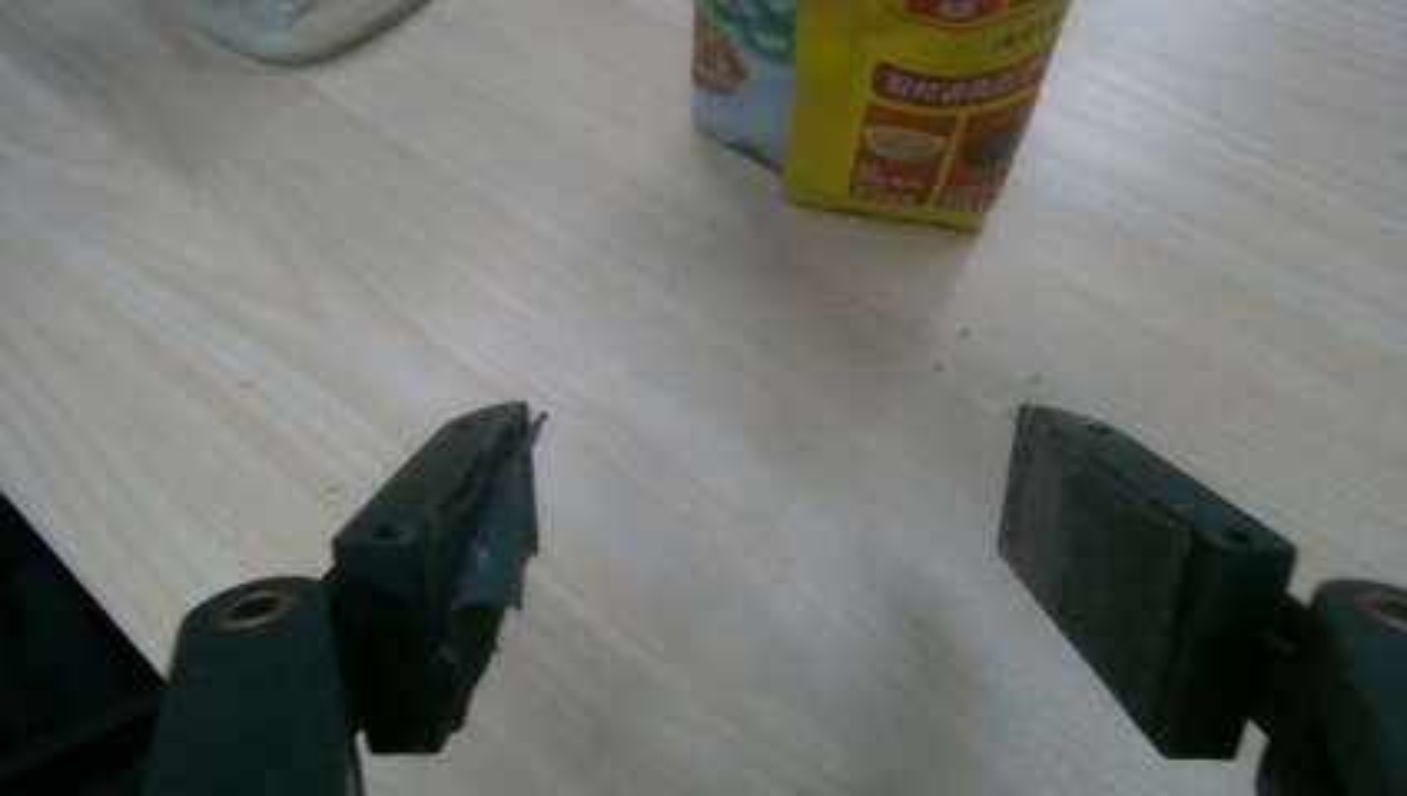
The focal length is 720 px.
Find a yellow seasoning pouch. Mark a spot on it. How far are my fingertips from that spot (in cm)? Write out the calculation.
Where the fingertips would meet: at (759, 439), depth: about 11.2 cm
Yellow seasoning pouch: at (897, 101), depth: about 13.0 cm
Ahead = object depth - fingertip depth = 13.0 - 11.2 = 1.8 cm
Right of the fingertips: about 2.6 cm
Down from the fingertips: about -6.0 cm
Distance = sqrt(ahead^2 + right^2 + down^2) = sqrt(1.8^2 + 2.6^2 + (-6.0)^2) = 6.8 cm
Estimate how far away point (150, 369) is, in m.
0.15
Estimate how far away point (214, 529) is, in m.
0.13
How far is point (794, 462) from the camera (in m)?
0.14
